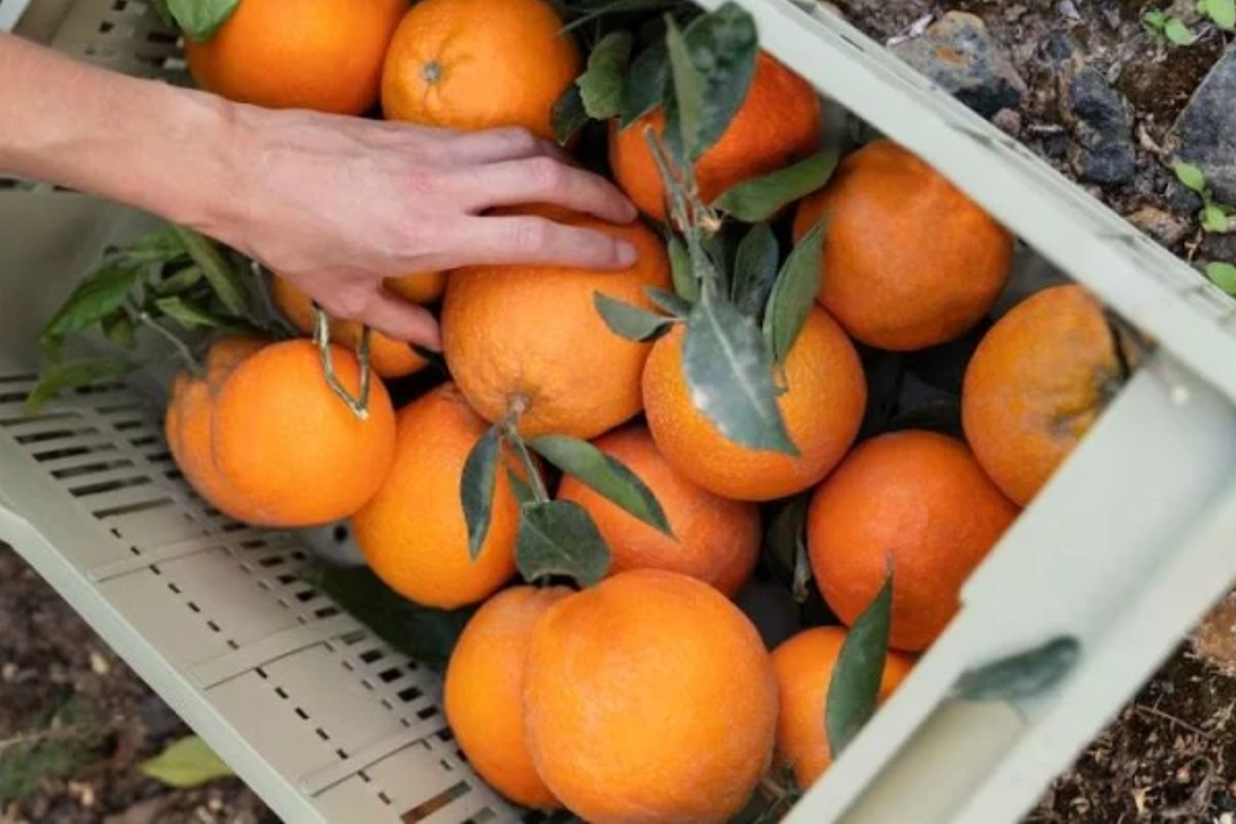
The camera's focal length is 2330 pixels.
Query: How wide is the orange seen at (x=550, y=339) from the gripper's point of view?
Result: 3.5 inches, roughly.
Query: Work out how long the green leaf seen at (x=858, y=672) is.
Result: My estimate is 2.6 inches.
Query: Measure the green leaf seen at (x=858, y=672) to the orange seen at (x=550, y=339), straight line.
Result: Approximately 6.5 inches.
